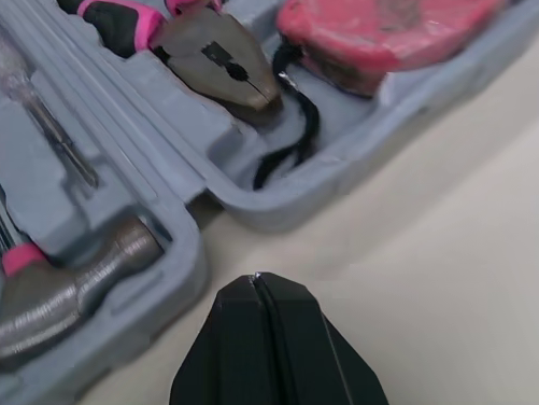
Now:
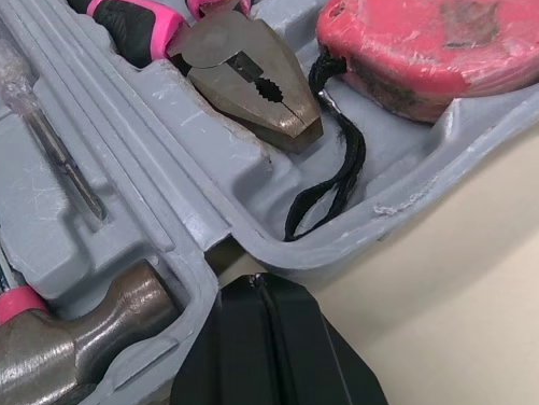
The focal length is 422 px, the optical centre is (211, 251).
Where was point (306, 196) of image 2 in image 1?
[270, 159]
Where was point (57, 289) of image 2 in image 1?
[59, 244]
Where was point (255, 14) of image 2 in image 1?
[224, 11]
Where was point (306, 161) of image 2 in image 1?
[270, 132]
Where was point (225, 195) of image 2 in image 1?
[201, 157]
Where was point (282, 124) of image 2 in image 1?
[248, 99]
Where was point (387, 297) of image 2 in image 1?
[342, 241]
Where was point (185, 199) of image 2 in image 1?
[168, 163]
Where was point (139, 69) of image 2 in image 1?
[125, 59]
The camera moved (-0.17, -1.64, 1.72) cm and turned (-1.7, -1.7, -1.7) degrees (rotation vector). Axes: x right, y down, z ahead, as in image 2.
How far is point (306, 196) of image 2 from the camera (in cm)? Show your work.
In image 1: (270, 159)
Lens distortion: small
Without the rotation = (270, 159) rotated by (1.7, 1.7, 1.7) degrees = (286, 147)
Parallax in y = 147 - 196 = -49 px
Pixels from centre = 147 - 251 = -104 px
Depth = (focal length * move down - pixels from centre * move ahead) / parallax = (422 * (-1.64) - (-104) * 1.72) / (-49) = (-692.08 - (-178.88)) / (-49) = -513.2 / (-49) = 10.5 cm
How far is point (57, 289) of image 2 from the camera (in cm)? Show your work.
In image 1: (59, 244)
Lens distortion: small
Without the rotation = (59, 244) rotated by (1.7, 1.7, 1.7) degrees = (73, 227)
Parallax in y = 227 - 289 = -62 px
Pixels from centre = 227 - 251 = -24 px
Depth = (focal length * move down - pixels from centre * move ahead) / parallax = (422 * (-1.64) - (-24) * 1.72) / (-62) = (-692.08 - (-41.28)) / (-62) = -650.8 / (-62) = 10.5 cm
